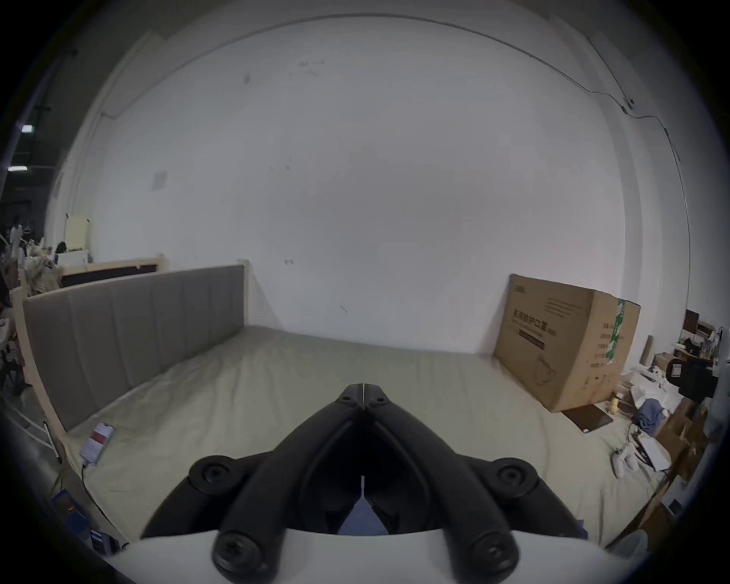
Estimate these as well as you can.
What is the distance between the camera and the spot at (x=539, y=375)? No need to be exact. 0.69 meters.
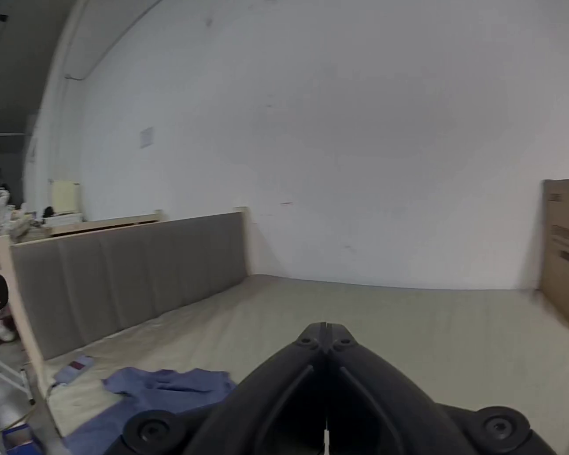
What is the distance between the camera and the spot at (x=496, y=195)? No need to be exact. 0.79 meters.
